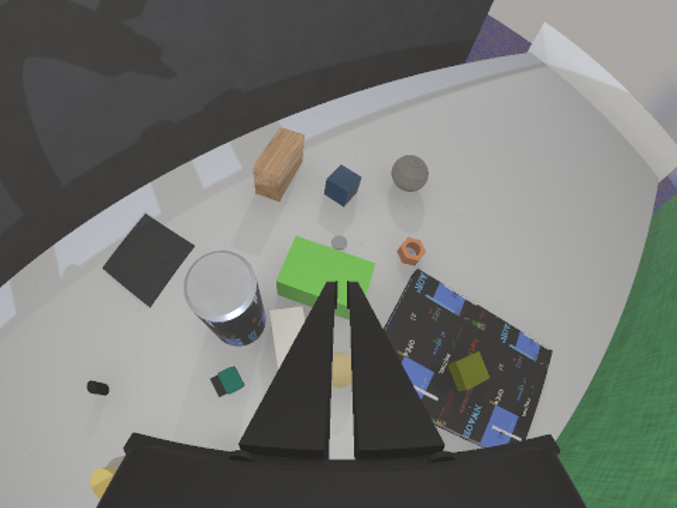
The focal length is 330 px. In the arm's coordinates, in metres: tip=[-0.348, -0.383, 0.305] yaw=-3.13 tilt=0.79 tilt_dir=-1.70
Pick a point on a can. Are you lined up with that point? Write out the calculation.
Can: at (226, 297)
Going straight down, the gripper lands at: (312, 359)
Offset right in the image ≈ -0.081 m
Offset up in the image ≈ 0.029 m
Image right, in the arm's axes = (cos(yaw), sin(yaw)) = (cos(-3.13), sin(-3.13)) = (-1.000, -0.012)
Image up, in the arm's axes = (-sin(yaw), cos(yaw)) = (0.012, -1.000)
Move = offset right × image right + offset up × image up = -0.081 × (-1.000, -0.012) + 0.029 × (0.012, -1.000) = (0.081, -0.028) m
Target = tip + move = (-0.348, -0.383) + (0.081, -0.028) = (-0.267, -0.411) m
Distance to move = √(0.081² + (-0.028)²) = 0.086 m
Lined up (within 0.02 m)? 0.086 ≥ 0.02, so no
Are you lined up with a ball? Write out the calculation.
Ball: at (342, 370)
Going straight down, the gripper lands at: (312, 359)
Offset right in the image ≈ 0.030 m
Offset up in the image ≈ -0.016 m
Image right, in the arm's axes = (cos(yaw), sin(yaw)) = (cos(-3.13), sin(-3.13)) = (-1.000, -0.012)
Image up, in the arm's axes = (-sin(yaw), cos(yaw)) = (0.012, -1.000)
Move = offset right × image right + offset up × image up = 0.030 × (-1.000, -0.012) + (-0.016) × (0.012, -1.000) = (-0.030, 0.016) m
Target = tip + move = (-0.348, -0.383) + (-0.030, 0.016) = (-0.378, -0.367) m
Distance to move = √((-0.030)² + 0.016²) = 0.034 m
Lined up (within 0.02 m)? 0.034 ≥ 0.02, so no
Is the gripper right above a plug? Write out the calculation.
Plug: at (227, 381)
Going straight down, the gripper lands at: (312, 359)
Offset right in the image ≈ -0.094 m
Offset up in the image ≈ -0.035 m
Image right, in the arm's axes = (cos(yaw), sin(yaw)) = (cos(-3.13), sin(-3.13)) = (-1.000, -0.012)
Image up, in the arm's axes = (-sin(yaw), cos(yaw)) = (0.012, -1.000)
Move = offset right × image right + offset up × image up = -0.094 × (-1.000, -0.012) + (-0.035) × (0.012, -1.000) = (0.094, 0.036) m
Target = tip + move = (-0.348, -0.383) + (0.094, 0.036) = (-0.254, -0.347) m
Distance to move = √(0.094² + 0.036²) = 0.101 m
Lined up (within 0.02 m)? 0.101 ≥ 0.02, so no
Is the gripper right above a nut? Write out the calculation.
Nut: at (412, 246)
Going straight down, the gripper lands at: (312, 359)
Offset right in the image ≈ 0.132 m
Offset up in the image ≈ 0.156 m
Image right, in the arm's axes = (cos(yaw), sin(yaw)) = (cos(-3.13), sin(-3.13)) = (-1.000, -0.012)
Image up, in the arm's axes = (-sin(yaw), cos(yaw)) = (0.012, -1.000)
Move = offset right × image right + offset up × image up = 0.132 × (-1.000, -0.012) + 0.156 × (0.012, -1.000) = (-0.130, -0.158) m
Target = tip + move = (-0.348, -0.383) + (-0.130, -0.158) = (-0.478, -0.541) m
Distance to move = √((-0.130)² + (-0.158)²) = 0.205 m
Lined up (within 0.02 m)? 0.205 ≥ 0.02, so no
